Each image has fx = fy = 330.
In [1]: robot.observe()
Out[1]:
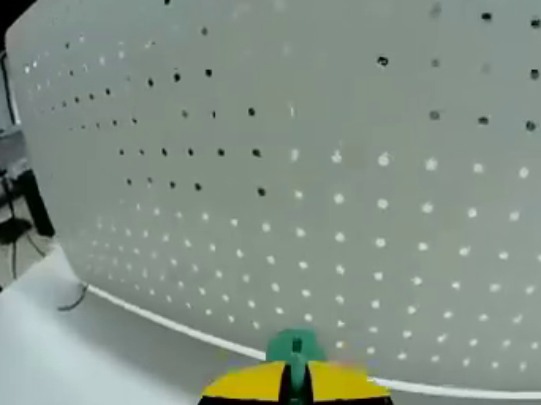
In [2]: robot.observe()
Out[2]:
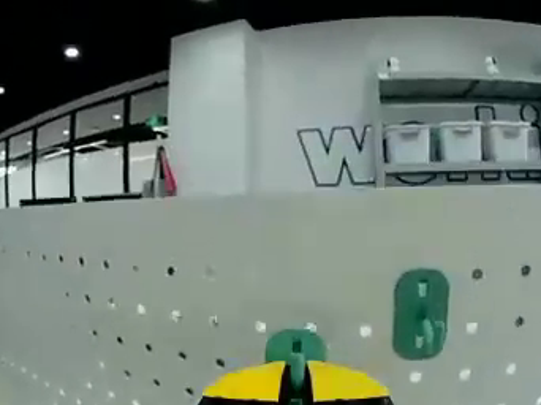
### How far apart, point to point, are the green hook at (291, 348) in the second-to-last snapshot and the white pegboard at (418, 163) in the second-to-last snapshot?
Roughly 11.1 centimetres in a straight line.

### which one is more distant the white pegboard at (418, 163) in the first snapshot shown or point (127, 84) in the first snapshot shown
Point (127, 84) in the first snapshot shown is deeper.

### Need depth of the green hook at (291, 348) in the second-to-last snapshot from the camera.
The green hook at (291, 348) in the second-to-last snapshot sits about 12.8 centimetres away.

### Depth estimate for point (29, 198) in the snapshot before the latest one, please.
It's 217.0 centimetres away.

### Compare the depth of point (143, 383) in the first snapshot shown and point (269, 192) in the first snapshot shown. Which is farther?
The farther one is point (143, 383) in the first snapshot shown.

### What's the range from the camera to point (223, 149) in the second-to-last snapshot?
It's roughly 21.1 centimetres from the lens.

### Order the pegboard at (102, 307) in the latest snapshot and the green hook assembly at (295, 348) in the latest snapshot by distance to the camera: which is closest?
I'd say the green hook assembly.

